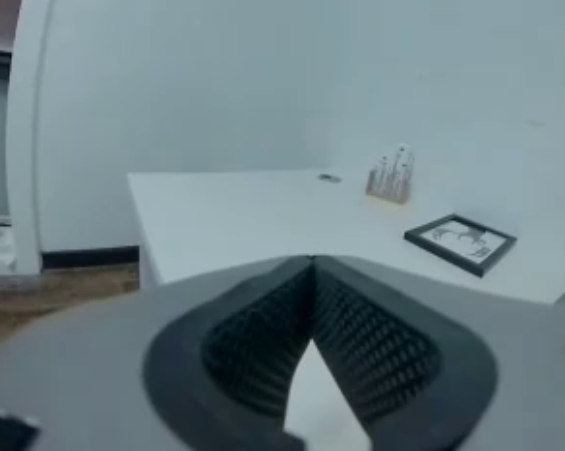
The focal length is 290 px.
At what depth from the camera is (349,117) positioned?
807mm

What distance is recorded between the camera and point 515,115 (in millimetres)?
457

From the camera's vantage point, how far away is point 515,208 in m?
0.51

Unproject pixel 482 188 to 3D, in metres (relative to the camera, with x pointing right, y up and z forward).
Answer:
(0.428, 0.052, 0.554)

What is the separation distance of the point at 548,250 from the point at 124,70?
4.916 ft

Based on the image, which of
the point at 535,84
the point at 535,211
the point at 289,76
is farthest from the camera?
the point at 289,76

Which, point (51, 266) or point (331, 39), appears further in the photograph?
point (51, 266)

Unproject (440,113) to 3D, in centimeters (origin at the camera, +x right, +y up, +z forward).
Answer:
(37.1, 24.1, 58.6)

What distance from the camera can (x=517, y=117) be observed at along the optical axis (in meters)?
0.45

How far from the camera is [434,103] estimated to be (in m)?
0.59

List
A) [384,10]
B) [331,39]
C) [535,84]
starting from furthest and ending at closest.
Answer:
[331,39]
[384,10]
[535,84]

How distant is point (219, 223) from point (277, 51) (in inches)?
35.06

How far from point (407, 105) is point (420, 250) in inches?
15.37

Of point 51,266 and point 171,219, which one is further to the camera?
point 51,266

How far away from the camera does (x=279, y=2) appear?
972 mm

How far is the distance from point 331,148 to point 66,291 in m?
1.32

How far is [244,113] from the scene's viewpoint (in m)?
1.30

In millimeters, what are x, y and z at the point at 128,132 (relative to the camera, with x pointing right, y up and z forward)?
(-694, 370, 1186)

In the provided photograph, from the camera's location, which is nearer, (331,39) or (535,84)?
(535,84)

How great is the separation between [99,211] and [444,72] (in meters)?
1.47

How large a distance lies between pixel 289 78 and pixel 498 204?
828mm

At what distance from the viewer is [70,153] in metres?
1.10

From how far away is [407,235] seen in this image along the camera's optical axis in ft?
1.64
